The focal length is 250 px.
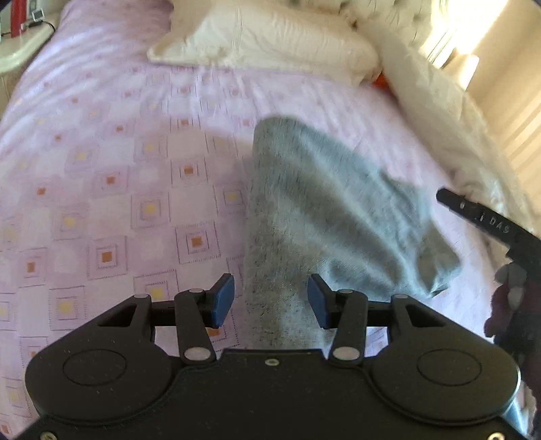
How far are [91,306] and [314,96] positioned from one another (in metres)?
0.462

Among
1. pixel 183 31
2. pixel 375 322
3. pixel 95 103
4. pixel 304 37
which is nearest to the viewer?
pixel 375 322

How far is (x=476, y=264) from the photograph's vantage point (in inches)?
14.33

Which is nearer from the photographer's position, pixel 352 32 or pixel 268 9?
pixel 268 9

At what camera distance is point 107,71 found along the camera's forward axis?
0.911ft

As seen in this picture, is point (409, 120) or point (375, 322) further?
point (409, 120)

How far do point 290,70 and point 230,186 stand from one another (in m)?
0.358

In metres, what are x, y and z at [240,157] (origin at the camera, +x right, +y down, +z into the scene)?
(-0.037, -0.073, 0.271)

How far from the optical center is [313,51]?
18.55 inches

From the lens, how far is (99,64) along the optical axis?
280 mm

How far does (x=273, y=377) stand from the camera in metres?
0.053

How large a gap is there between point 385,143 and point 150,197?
1.377ft

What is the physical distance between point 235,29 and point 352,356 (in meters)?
0.509

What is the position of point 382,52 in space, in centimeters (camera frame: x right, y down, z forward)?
(33.6, -52.6, 59.0)

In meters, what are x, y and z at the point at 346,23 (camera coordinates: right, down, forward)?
(0.248, -0.675, 0.628)

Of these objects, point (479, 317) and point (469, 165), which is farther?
point (469, 165)

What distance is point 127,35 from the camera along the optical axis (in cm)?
35.0

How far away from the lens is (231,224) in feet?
0.729

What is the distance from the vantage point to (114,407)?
0.115ft

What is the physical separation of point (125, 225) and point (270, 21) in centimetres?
47.2

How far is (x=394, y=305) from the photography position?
0.280ft

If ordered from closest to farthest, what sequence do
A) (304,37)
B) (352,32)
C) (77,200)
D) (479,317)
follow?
(77,200)
(479,317)
(304,37)
(352,32)

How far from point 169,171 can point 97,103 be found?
0.166 m
